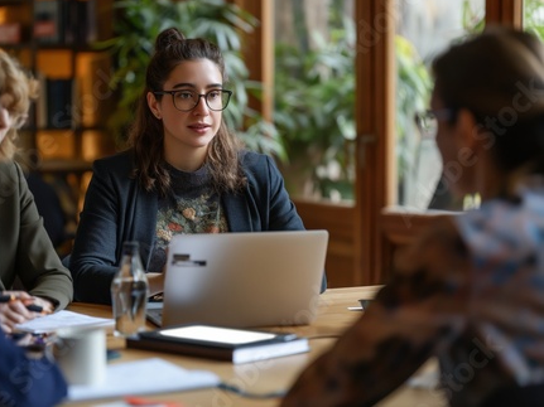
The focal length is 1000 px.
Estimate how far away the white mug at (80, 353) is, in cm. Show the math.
Endpoints: (80, 327), (80, 385)
Physical size ≈ 9.7 cm
Size in the image = 385 - 327 = 58 px
Distance from the camera = focal length × physical size / size in the image = 1000 × 9.7 / 58 = 167.2 cm
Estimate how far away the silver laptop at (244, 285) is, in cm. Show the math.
Endpoints: (164, 282), (323, 278)
Physical size ≈ 34.1 cm
Size in the image = √((323 - 164)² + (282 - 278)²) = 159 px
Distance from the camera = focal length × physical size / size in the image = 1000 × 34.1 / 159 = 214.5 cm
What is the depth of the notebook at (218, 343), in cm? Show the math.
Endpoints: (134, 335), (303, 352)
Physical size ≈ 33.1 cm
Size in the image = √((303 - 134)² + (352 - 335)²) = 170 px
Distance from the camera = focal length × physical size / size in the image = 1000 × 33.1 / 170 = 194.7 cm
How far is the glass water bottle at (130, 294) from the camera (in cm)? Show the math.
Endpoints: (129, 241), (129, 335)
Physical size ≈ 20.2 cm
Size in the image = 335 - 241 = 94 px
Distance from the camera = focal length × physical size / size in the image = 1000 × 20.2 / 94 = 214.9 cm
